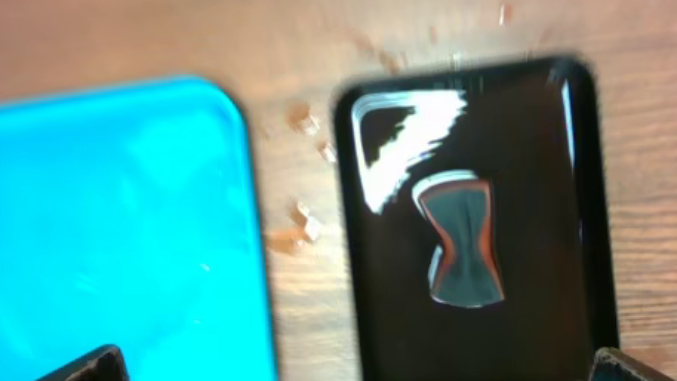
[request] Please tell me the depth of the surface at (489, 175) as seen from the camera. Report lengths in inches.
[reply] It's about 14.7 in away.
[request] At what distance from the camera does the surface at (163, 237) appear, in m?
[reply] Maybe 0.433 m.
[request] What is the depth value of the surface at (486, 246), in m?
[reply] Looks like 0.376 m.
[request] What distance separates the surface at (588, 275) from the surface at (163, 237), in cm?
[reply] Close to 35.6 cm.
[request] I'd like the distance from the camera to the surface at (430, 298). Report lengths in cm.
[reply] 38.6 cm from the camera.
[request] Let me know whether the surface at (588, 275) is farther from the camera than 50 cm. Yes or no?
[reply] no
